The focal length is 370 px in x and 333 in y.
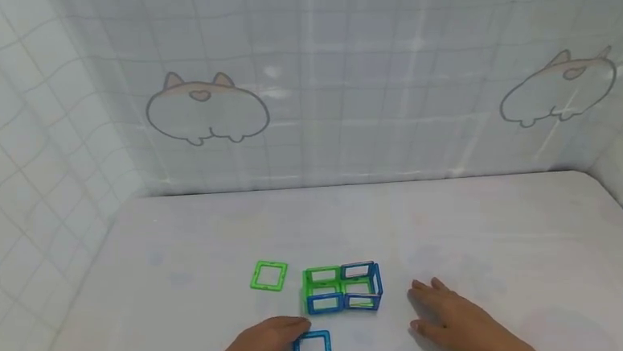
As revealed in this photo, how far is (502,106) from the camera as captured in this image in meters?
0.639

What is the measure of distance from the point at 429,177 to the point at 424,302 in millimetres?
314

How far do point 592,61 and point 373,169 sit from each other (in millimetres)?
423

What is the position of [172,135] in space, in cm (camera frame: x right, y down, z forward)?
(-25.4, -8.1, 67.6)

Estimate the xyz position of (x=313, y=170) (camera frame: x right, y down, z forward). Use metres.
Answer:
(0.003, -0.013, 0.772)

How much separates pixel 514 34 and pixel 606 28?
0.486ft

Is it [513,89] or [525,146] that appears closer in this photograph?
[513,89]

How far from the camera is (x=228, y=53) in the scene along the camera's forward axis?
1.770ft

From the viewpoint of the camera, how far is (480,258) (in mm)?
650

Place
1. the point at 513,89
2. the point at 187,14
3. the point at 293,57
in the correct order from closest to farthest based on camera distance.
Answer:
the point at 187,14, the point at 293,57, the point at 513,89

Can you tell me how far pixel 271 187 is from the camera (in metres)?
0.834

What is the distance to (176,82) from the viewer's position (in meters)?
0.578

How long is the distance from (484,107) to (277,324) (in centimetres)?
50.9

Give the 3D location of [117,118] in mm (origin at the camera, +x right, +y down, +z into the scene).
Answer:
(-346, -113, 658)

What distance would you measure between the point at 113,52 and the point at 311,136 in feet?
1.161

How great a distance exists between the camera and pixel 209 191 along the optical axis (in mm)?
822

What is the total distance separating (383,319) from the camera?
1.987 ft

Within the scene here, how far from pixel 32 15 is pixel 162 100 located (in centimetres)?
20.5

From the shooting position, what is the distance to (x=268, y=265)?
0.681m

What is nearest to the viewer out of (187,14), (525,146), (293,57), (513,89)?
(187,14)

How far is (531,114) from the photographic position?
663mm

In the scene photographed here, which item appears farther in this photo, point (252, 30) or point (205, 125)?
point (205, 125)
